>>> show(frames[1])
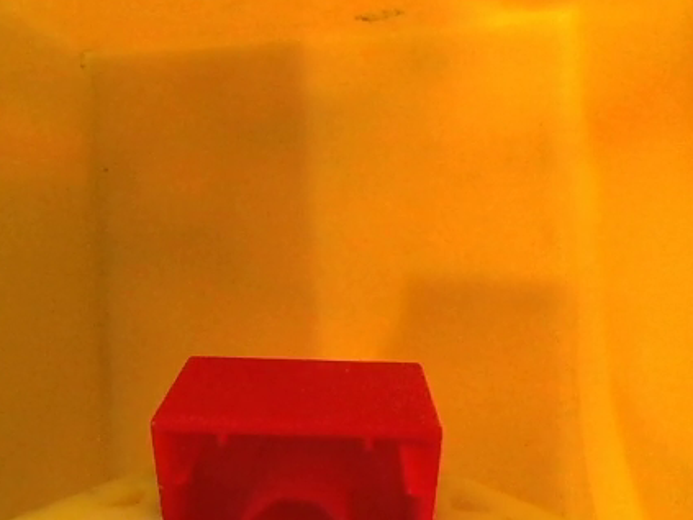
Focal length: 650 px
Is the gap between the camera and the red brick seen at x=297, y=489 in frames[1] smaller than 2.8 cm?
no
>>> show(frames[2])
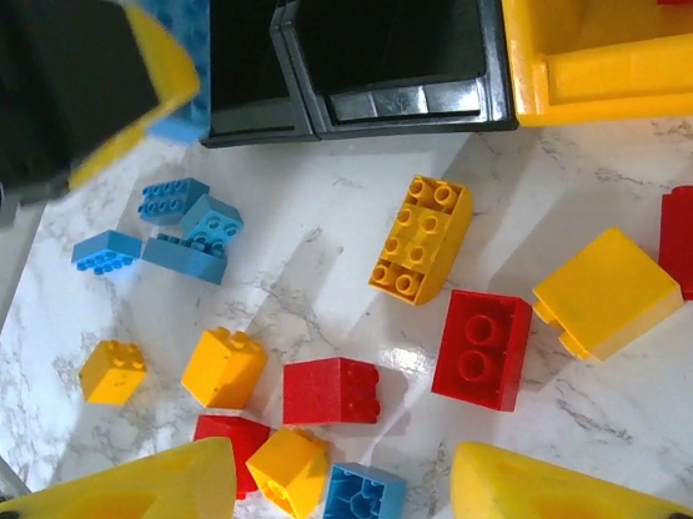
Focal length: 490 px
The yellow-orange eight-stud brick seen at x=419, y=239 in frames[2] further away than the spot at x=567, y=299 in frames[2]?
yes
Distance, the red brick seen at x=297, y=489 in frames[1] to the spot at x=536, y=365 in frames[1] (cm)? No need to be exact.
Straight-line distance, the red brick seen at x=297, y=489 in frames[1] to the spot at x=536, y=365 in frames[1]: 8 cm.
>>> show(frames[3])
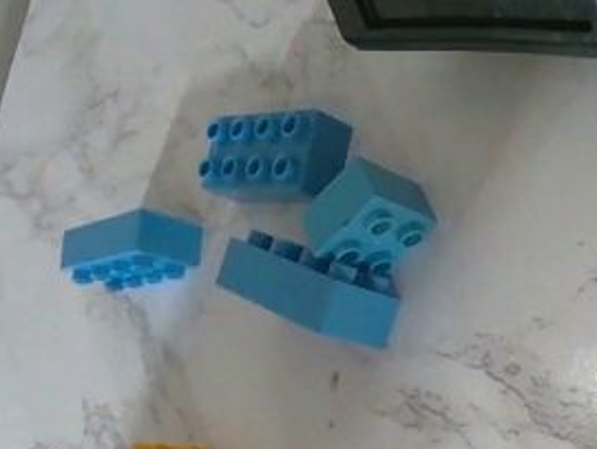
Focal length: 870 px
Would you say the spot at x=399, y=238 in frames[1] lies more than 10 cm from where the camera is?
yes
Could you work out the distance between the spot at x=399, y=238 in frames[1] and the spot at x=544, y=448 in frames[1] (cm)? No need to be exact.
The estimated distance from the spot at x=544, y=448 in frames[1] to the spot at x=399, y=238 in frames[1] is 5 cm.
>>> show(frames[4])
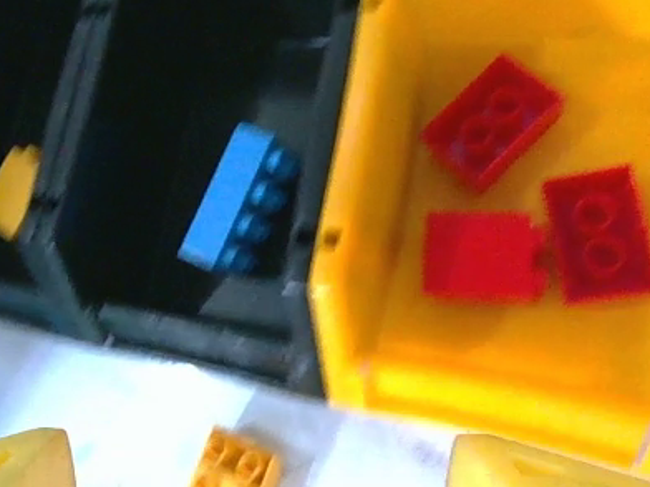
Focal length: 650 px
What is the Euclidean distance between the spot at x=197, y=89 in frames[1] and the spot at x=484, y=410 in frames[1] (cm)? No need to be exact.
The direct distance between the spot at x=197, y=89 in frames[1] and the spot at x=484, y=410 in frames[1] works out to 9 cm.
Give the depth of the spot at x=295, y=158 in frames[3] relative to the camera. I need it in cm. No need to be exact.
As far as I can tell, the spot at x=295, y=158 in frames[3] is 34 cm from the camera.
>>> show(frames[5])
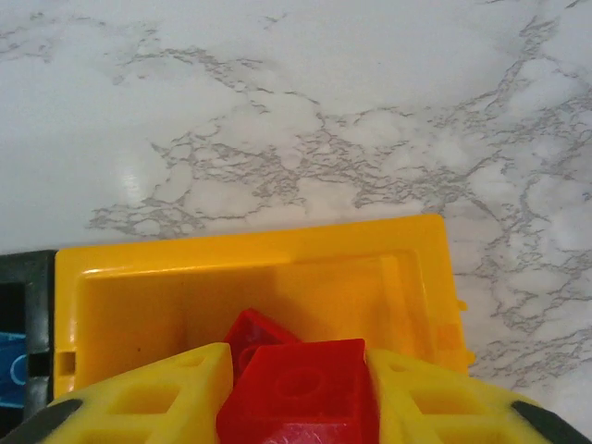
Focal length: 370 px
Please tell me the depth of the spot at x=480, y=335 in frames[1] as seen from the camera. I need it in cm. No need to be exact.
The depth of the spot at x=480, y=335 in frames[1] is 13 cm.
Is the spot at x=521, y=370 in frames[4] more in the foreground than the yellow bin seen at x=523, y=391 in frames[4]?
no
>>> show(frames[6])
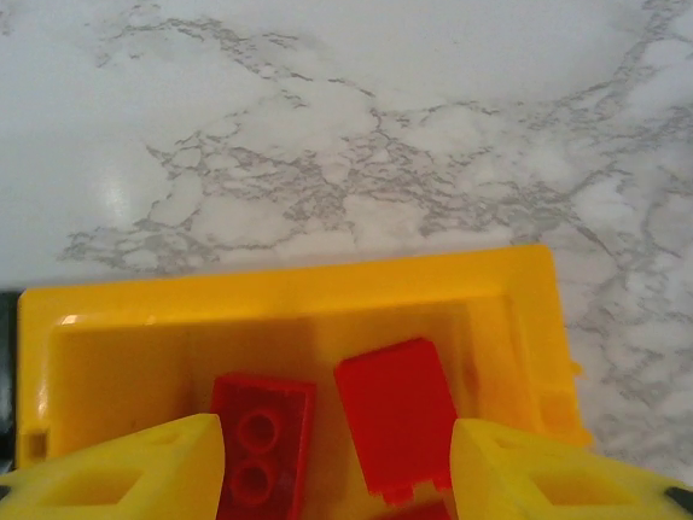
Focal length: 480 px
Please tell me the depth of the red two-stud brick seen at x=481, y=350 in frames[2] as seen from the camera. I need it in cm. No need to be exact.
From the lens, the red two-stud brick seen at x=481, y=350 in frames[2] is about 21 cm away.
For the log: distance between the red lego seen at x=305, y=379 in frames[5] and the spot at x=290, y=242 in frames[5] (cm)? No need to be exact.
Taking depth into account, the red lego seen at x=305, y=379 in frames[5] and the spot at x=290, y=242 in frames[5] are 4 cm apart.
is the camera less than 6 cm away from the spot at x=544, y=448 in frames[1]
no
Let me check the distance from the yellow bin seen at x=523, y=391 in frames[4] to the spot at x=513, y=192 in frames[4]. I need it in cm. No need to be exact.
In the real scene, the yellow bin seen at x=523, y=391 in frames[4] and the spot at x=513, y=192 in frames[4] are separated by 9 cm, point to point.
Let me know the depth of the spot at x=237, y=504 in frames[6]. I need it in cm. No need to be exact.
The distance between the lens and the spot at x=237, y=504 in frames[6] is 15 cm.
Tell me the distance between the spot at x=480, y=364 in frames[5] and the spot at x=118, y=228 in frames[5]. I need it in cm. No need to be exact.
The real-world distance between the spot at x=480, y=364 in frames[5] and the spot at x=118, y=228 in frames[5] is approximately 20 cm.
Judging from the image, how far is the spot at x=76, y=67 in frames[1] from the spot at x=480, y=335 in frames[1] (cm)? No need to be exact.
Measured in 3D, the distance from the spot at x=76, y=67 in frames[1] to the spot at x=480, y=335 in frames[1] is 10 cm.
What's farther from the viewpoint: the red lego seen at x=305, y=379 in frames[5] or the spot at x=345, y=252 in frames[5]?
Comparing how far the red lego seen at x=305, y=379 in frames[5] and the spot at x=345, y=252 in frames[5] are from the camera, the farther is the spot at x=345, y=252 in frames[5].
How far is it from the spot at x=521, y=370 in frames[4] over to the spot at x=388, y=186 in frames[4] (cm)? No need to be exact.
Taking depth into account, the spot at x=521, y=370 in frames[4] and the spot at x=388, y=186 in frames[4] are 9 cm apart.
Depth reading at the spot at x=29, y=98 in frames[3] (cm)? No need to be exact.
The range from the camera to the spot at x=29, y=98 in frames[3] is 57 cm.
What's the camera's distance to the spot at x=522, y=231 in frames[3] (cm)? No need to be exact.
The depth at the spot at x=522, y=231 in frames[3] is 27 cm.
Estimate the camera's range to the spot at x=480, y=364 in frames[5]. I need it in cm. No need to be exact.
The spot at x=480, y=364 in frames[5] is at a depth of 17 cm.
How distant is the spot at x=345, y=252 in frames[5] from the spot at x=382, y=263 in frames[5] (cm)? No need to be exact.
The 3D distance between the spot at x=382, y=263 in frames[5] and the spot at x=345, y=252 in frames[5] comes to 8 cm.
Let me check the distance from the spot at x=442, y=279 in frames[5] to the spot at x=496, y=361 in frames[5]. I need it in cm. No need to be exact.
Measured in 3D, the distance from the spot at x=442, y=279 in frames[5] to the spot at x=496, y=361 in frames[5] is 10 cm.
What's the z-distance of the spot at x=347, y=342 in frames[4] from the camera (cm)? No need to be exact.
The distance between the lens and the spot at x=347, y=342 in frames[4] is 23 cm.
